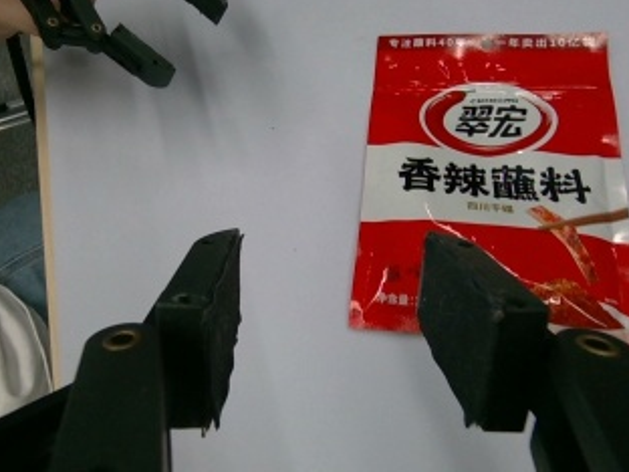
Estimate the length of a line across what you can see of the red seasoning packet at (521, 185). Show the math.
Actual size ≈ 15.5 cm
Opposite edges: (366, 170), (625, 196)
Apparent size = √((625 − 366)² + (196 − 170)²) = 260 px
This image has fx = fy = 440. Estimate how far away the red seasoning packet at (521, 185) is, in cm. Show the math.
Depth = focal length × actual size ÷ apparent size = 440 × 15.5 ÷ 260 = 26.2 cm
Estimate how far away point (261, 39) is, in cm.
36.1
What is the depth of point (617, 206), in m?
0.26
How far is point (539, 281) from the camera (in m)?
0.24
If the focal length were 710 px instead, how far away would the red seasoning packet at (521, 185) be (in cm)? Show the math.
Depth = focal length × actual size ÷ apparent size = 710 × 15.5 ÷ 260 = 42.3 cm
